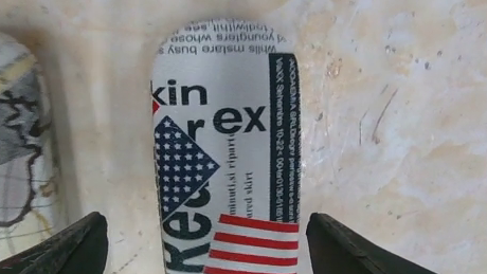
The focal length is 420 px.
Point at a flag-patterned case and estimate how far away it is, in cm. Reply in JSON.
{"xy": [224, 84], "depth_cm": 15.2}
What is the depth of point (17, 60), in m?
0.157
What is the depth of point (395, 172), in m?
0.205
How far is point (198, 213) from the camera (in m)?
0.163
